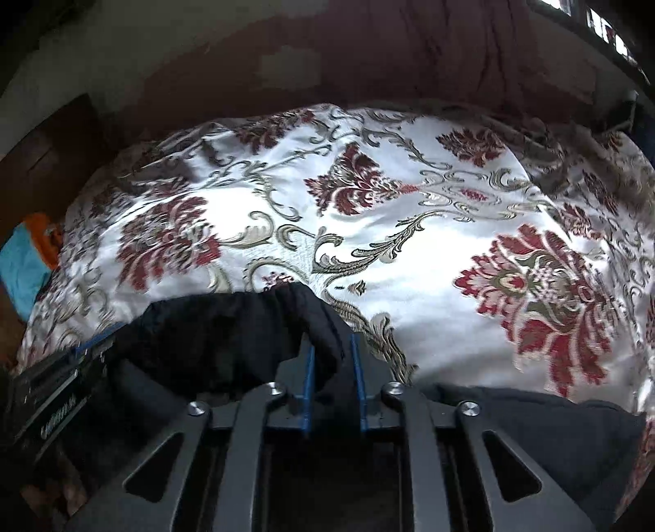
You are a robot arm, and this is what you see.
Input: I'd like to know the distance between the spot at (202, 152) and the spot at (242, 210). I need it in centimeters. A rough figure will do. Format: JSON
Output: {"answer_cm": 36}
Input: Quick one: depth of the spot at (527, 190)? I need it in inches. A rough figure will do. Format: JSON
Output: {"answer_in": 10}
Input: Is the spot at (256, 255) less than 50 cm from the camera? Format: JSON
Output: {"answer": true}
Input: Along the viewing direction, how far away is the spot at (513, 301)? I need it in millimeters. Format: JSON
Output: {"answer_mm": 132}
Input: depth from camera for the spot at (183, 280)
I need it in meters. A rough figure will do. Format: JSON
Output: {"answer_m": 0.22}
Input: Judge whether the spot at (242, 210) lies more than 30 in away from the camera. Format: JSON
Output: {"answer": false}
